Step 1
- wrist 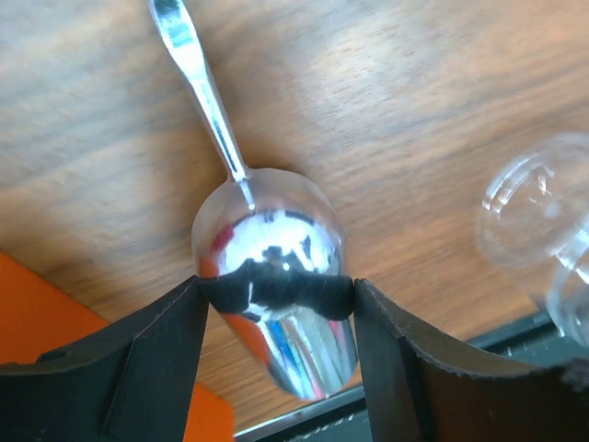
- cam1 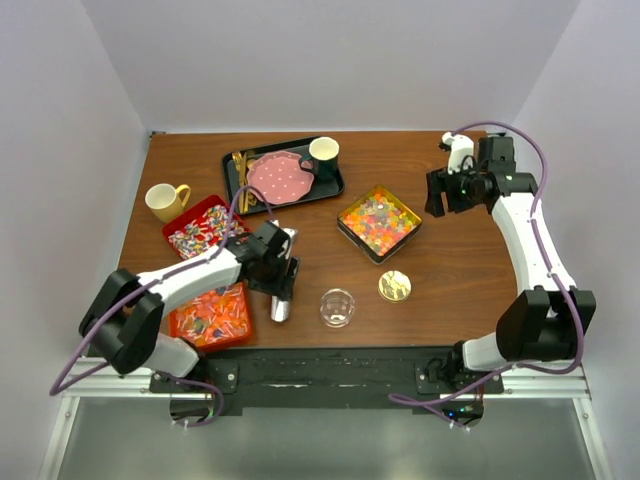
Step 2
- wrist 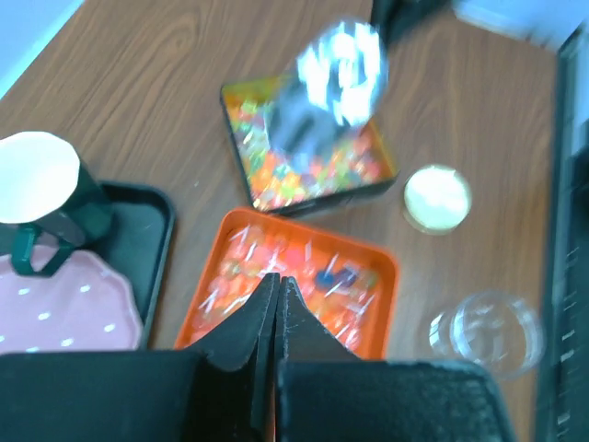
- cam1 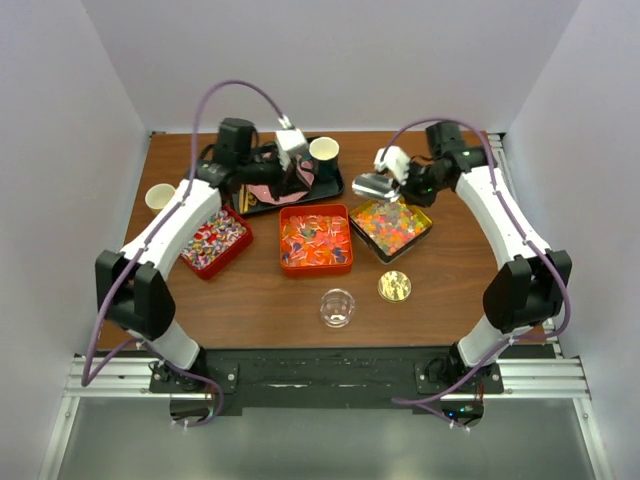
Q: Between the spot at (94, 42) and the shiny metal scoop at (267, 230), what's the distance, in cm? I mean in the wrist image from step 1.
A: The distance is about 8.5 cm.
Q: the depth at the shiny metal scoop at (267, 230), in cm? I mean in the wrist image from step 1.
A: Maybe 12.4 cm.
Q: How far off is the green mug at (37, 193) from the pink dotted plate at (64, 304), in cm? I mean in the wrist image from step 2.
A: Estimated: 12.6 cm.
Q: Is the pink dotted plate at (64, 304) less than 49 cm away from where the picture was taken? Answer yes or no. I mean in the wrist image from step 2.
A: yes
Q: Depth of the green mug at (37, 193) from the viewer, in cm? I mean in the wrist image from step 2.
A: It's roughly 28.6 cm from the lens.
